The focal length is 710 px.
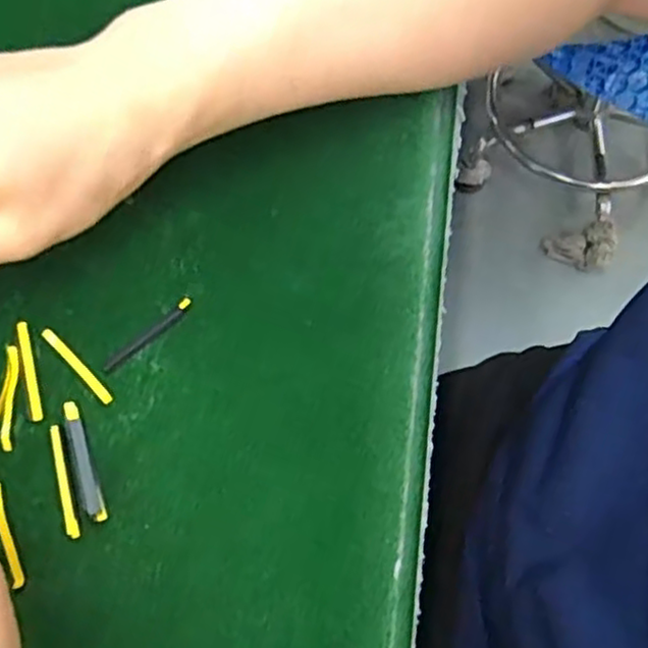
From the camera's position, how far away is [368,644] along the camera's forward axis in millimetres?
226

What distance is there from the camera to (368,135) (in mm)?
302

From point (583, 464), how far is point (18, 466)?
242 millimetres

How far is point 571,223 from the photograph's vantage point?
1.098 metres

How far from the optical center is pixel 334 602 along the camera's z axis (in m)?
0.232

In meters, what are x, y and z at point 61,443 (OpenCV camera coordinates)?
(-0.094, 0.044, 0.262)

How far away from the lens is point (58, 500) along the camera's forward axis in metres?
0.253

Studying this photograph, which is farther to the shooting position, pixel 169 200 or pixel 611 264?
pixel 611 264

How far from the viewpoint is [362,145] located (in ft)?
0.986

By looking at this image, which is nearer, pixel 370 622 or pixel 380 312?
pixel 370 622

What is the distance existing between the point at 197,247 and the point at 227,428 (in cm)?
7.4

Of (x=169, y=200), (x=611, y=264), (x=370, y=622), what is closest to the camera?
(x=370, y=622)

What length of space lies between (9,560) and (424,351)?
0.162 meters

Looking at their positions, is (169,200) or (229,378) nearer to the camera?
(229,378)

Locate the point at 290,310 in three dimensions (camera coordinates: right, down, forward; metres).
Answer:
(-0.012, -0.005, 0.276)

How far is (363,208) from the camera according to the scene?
29.1cm

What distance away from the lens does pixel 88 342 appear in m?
0.277

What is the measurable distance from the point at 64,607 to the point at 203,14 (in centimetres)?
21.3

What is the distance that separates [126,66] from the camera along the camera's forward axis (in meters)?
0.255

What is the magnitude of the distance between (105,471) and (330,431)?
3.19 inches

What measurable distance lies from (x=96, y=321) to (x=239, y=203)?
0.236ft

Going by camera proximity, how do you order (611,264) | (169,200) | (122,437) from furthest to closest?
1. (611,264)
2. (169,200)
3. (122,437)

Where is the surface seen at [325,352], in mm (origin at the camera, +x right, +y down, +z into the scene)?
(1, 11, 267)
